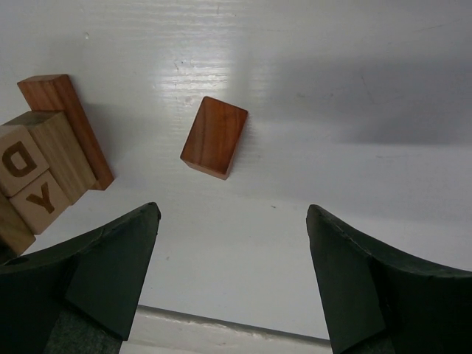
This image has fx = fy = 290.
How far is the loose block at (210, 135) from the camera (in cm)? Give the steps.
Physical span: about 3.0 cm
Endpoints: (191, 129), (237, 145)
Span in pixels = sqrt((237 - 191)^2 + (145 - 129)^2) = 49 px
Distance = focal length * physical span / span in pixels = 290 * 3.0 / 49 = 17.8 cm
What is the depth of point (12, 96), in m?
0.212
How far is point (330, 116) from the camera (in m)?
0.171
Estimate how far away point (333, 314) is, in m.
0.106
